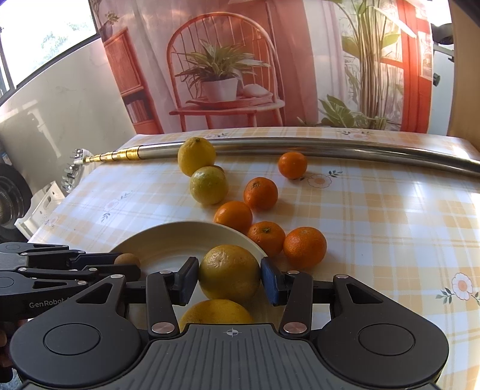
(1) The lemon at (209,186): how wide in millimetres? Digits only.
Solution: 45
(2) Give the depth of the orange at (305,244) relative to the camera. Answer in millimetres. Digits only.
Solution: 173
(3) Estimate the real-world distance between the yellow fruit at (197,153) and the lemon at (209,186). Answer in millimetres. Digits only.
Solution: 65
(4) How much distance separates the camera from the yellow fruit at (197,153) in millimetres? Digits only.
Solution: 298
